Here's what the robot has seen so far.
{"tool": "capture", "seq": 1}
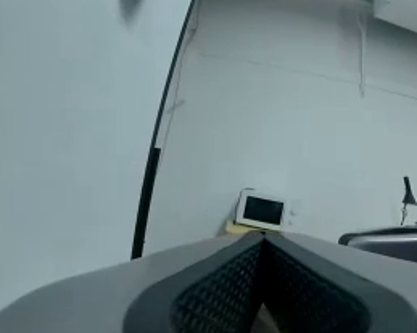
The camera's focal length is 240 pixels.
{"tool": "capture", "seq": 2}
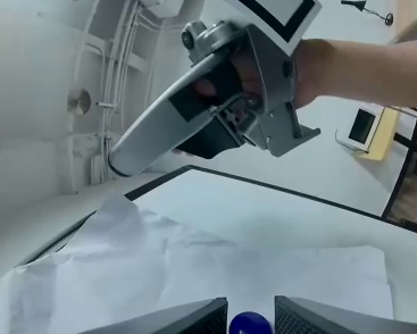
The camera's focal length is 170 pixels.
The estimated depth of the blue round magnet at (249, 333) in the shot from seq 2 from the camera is 0.07 metres.
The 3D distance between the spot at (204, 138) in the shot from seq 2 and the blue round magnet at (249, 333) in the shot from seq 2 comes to 0.16 metres.
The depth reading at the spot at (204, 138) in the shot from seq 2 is 0.17 metres.
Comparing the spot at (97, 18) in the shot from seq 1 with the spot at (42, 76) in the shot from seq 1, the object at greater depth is the spot at (97, 18) in the shot from seq 1.
